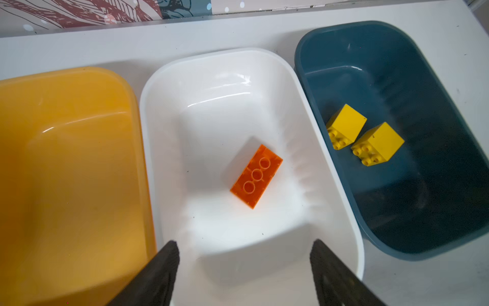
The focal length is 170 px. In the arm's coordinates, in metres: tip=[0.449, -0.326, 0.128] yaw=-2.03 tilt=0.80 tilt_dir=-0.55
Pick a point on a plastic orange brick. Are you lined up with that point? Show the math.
Plastic orange brick: at (248, 188)
Spot straight below the gripper: (233, 229)
Error right in the image ~ 0.015 m
Error up in the image ~ 0.041 m
Image right, in the arm's axes = (cos(yaw), sin(yaw)) = (cos(-2.03), sin(-2.03)) = (-0.443, -0.896)
Image up, in the arm's axes = (-sin(yaw), cos(yaw)) = (0.896, -0.443)
Move = error right * image right + error up * image up = 0.015 * (-0.443, -0.896) + 0.041 * (0.896, -0.443) = (0.030, -0.032) m
Goal = tip + move = (0.449, -0.326) + (0.030, -0.032) = (0.479, -0.358) m
Length of the move = sqrt(0.030**2 + (-0.032)**2) = 0.044 m
Lined up (within 0.02 m)? 0.044 >= 0.02, so no
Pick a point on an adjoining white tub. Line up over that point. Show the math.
Adjoining white tub: at (225, 102)
Spot straight below the gripper: (233, 229)
Error right in the image ~ -0.014 m
Error up in the image ~ 0.153 m
Image right, in the arm's axes = (cos(yaw), sin(yaw)) = (cos(-2.03), sin(-2.03)) = (-0.443, -0.896)
Image up, in the arm's axes = (-sin(yaw), cos(yaw)) = (0.896, -0.443)
Move = error right * image right + error up * image up = -0.014 * (-0.443, -0.896) + 0.153 * (0.896, -0.443) = (0.143, -0.055) m
Goal = tip + move = (0.449, -0.326) + (0.143, -0.055) = (0.592, -0.381) m
Length of the move = sqrt(0.143**2 + (-0.055)**2) = 0.153 m
Already lined up (within 0.02 m)? 0.153 >= 0.02, so no
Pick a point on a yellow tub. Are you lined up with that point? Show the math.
Yellow tub: at (77, 236)
Spot straight below the gripper: (233, 229)
Error right in the image ~ -0.167 m
Error up in the image ~ -0.005 m
Image right, in the arm's axes = (cos(yaw), sin(yaw)) = (cos(-2.03), sin(-2.03)) = (-0.443, -0.896)
Image up, in the arm's axes = (-sin(yaw), cos(yaw)) = (0.896, -0.443)
Move = error right * image right + error up * image up = -0.167 * (-0.443, -0.896) + (-0.005) * (0.896, -0.443) = (0.070, 0.152) m
Goal = tip + move = (0.449, -0.326) + (0.070, 0.152) = (0.519, -0.174) m
Length of the move = sqrt(0.070**2 + 0.152**2) = 0.167 m
Lined up (within 0.02 m)? 0.167 >= 0.02, so no
